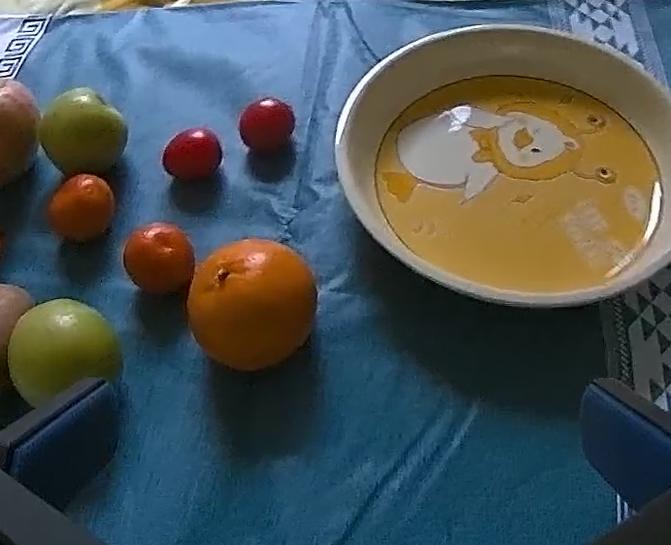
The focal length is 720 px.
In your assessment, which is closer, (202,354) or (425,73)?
(202,354)

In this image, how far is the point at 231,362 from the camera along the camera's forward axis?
0.32 meters

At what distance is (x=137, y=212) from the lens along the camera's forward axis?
0.41 meters

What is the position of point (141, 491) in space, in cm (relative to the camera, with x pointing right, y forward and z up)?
(-8.8, 31.3, -10.1)

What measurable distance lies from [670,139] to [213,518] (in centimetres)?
31.5

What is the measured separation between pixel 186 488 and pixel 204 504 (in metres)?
0.01

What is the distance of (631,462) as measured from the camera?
11.1 cm

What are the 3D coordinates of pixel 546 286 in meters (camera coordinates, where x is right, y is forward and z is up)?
(0.105, 0.351, -0.008)

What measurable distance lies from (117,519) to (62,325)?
0.09 meters

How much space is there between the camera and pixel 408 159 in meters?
0.41

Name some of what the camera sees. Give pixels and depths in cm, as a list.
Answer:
- orange [250,304]: 31.5 cm

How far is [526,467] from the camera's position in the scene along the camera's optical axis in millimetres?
307

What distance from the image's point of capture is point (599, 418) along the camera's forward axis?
12.3 cm

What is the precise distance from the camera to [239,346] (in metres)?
0.32

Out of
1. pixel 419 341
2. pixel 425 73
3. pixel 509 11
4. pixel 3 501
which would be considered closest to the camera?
pixel 3 501

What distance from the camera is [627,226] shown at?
0.37 meters

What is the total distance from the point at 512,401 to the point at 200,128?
0.23 metres

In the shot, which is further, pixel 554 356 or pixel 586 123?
pixel 586 123
